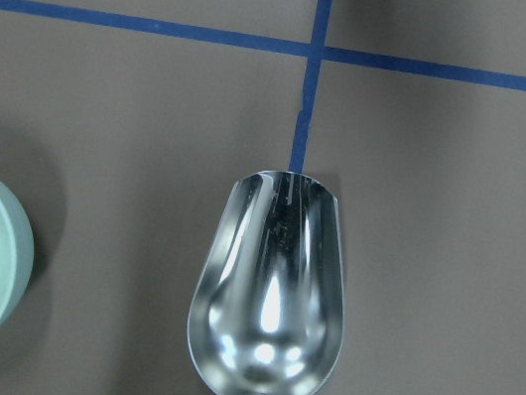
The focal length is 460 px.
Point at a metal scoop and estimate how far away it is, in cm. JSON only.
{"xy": [265, 325], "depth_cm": 29.5}
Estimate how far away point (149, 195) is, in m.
0.334
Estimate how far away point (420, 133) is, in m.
0.329
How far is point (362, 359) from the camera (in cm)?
32.4
